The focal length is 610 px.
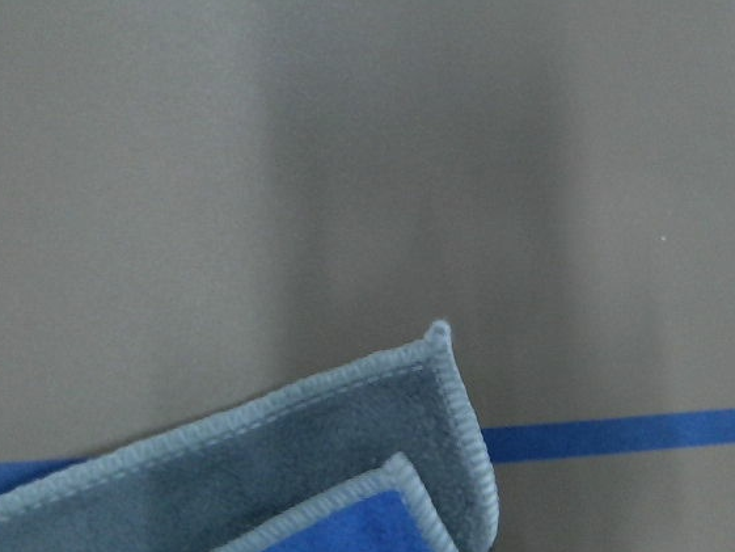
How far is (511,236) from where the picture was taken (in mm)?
190

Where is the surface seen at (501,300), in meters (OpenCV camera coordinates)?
(0.042, 0.008, 0.189)

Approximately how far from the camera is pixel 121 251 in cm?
18.3

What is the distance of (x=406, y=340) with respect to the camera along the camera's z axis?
186 millimetres

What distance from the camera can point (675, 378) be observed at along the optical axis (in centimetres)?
19.1

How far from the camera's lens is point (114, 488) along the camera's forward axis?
0.177 metres

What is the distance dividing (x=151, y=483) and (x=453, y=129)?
0.462ft

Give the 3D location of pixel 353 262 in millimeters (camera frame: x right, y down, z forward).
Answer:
(-4, -4, 187)

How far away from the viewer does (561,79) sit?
195mm

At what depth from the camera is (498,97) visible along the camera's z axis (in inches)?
7.61

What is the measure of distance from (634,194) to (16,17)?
0.199m

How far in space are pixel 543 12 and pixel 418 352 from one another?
11.8 centimetres

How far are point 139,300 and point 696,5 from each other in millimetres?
204

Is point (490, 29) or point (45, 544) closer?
point (45, 544)

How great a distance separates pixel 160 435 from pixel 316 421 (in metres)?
0.045

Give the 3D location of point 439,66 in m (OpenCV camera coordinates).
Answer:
(0.023, -0.067, 0.193)

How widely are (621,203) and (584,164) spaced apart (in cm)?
1.7

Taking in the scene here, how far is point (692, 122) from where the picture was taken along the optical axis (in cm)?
19.7

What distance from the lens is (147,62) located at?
18.7cm
